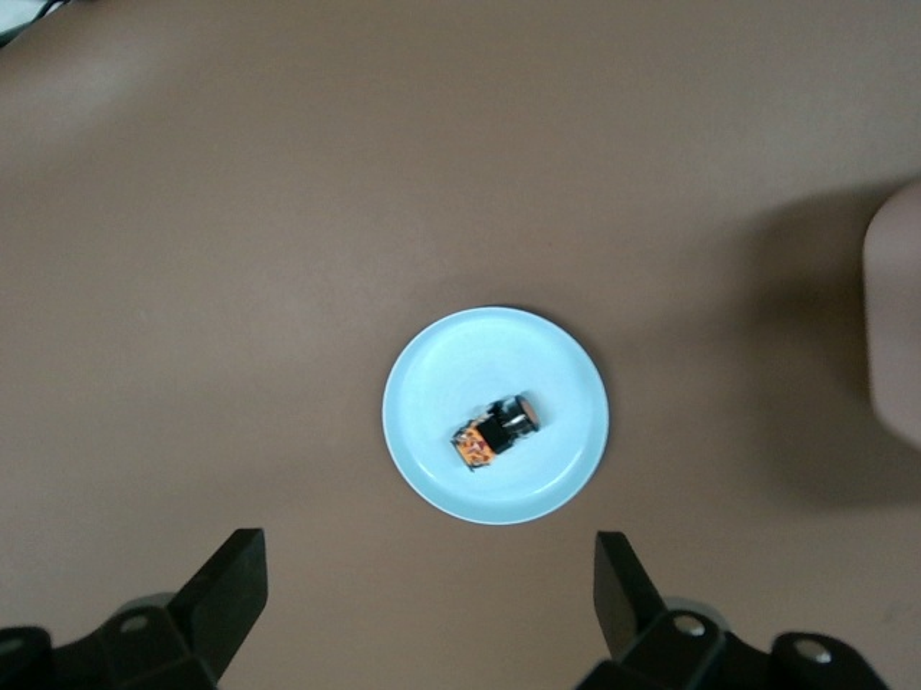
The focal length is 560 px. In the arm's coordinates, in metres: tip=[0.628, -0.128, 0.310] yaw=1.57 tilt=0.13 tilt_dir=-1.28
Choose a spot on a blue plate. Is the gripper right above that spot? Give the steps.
Blue plate: at (475, 358)
Where the gripper would land: (498, 379)
Error right in the picture: about -0.018 m
Error up in the picture: about 0.018 m
Picture right, in the arm's axes = (cos(yaw), sin(yaw)) = (cos(1.57), sin(1.57)) = (0.001, 1.000)
Picture up, in the arm's axes = (-sin(yaw), cos(yaw)) = (-1.000, 0.001)
Move = error right * picture right + error up * picture up = -0.018 * (0.001, 1.000) + 0.018 * (-1.000, 0.001) = (-0.018, -0.018) m
Target = tip + move = (0.628, -0.128) + (-0.018, -0.018) = (0.610, -0.146) m
Distance to move = sqrt((-0.018)^2 + (-0.018)^2) = 0.025 m
Lined up (within 0.02 m)? 0.025 >= 0.02, so no
